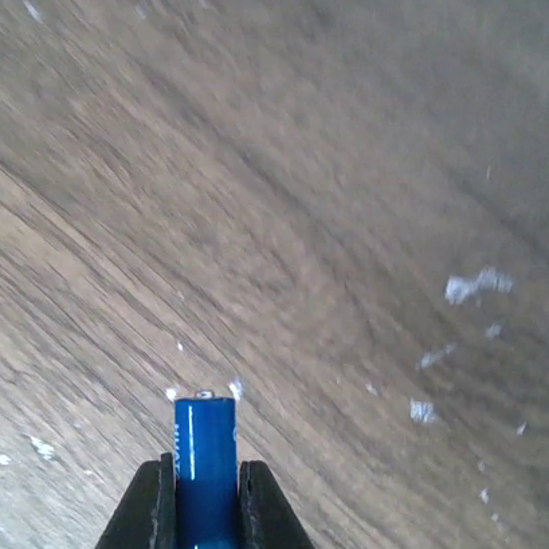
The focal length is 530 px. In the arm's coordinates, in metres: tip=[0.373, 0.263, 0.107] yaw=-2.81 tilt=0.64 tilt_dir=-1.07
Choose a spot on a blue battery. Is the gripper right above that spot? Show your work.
Blue battery: at (204, 419)
Spot straight below the gripper: (227, 493)
Error right in the picture ≈ -0.003 m
Error up in the picture ≈ 0.014 m
Picture right, in the arm's axes = (cos(yaw), sin(yaw)) = (cos(-2.81), sin(-2.81)) = (-0.946, -0.326)
Picture up, in the arm's axes = (-sin(yaw), cos(yaw)) = (0.326, -0.946)
Move = error right * picture right + error up * picture up = -0.003 * (-0.946, -0.326) + 0.014 * (0.326, -0.946) = (0.007, -0.012) m
New position = tip + move = (0.373, 0.263) + (0.007, -0.012) = (0.380, 0.251) m
Distance to move = sqrt(0.007^2 + (-0.012)^2) = 0.014 m
Lined up (within 0.02 m)? 0.014 < 0.02, so yes
